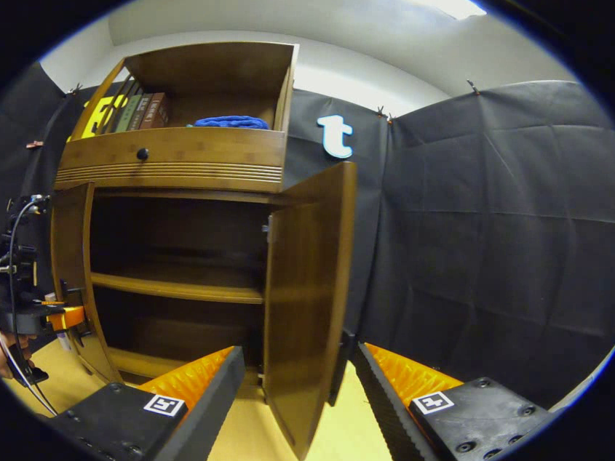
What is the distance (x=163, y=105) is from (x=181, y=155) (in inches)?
17.72

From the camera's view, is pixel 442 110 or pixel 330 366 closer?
pixel 330 366

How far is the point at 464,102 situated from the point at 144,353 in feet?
4.988

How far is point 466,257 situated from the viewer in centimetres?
68.2

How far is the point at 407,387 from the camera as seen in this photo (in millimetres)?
77

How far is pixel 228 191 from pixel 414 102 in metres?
1.473

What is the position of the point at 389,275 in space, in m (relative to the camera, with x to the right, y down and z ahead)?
(0.395, 0.242, 1.045)

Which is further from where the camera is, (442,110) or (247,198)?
(442,110)

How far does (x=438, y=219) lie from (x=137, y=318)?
4.049 feet

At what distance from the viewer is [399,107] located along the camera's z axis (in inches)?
46.20

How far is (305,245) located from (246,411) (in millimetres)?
590

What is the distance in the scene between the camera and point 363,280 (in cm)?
113.9

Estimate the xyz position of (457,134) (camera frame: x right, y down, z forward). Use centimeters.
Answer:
(60.3, -44.7, 72.1)

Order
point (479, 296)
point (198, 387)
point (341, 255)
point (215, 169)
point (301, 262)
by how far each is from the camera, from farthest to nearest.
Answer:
point (479, 296) > point (215, 169) > point (301, 262) > point (341, 255) > point (198, 387)

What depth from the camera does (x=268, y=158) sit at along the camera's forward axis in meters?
0.405

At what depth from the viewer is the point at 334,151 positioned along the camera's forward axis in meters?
1.049

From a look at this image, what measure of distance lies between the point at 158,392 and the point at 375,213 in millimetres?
1171

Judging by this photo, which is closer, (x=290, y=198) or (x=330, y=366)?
(x=330, y=366)

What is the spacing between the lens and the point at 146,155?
1.106 ft

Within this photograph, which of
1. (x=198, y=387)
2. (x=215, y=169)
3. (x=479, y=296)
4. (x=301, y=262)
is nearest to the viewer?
(x=198, y=387)

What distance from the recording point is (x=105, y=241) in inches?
20.98

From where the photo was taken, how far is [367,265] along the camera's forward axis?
114.1 centimetres

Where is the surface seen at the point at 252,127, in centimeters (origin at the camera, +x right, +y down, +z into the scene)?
(-11.9, -26.0, 46.0)
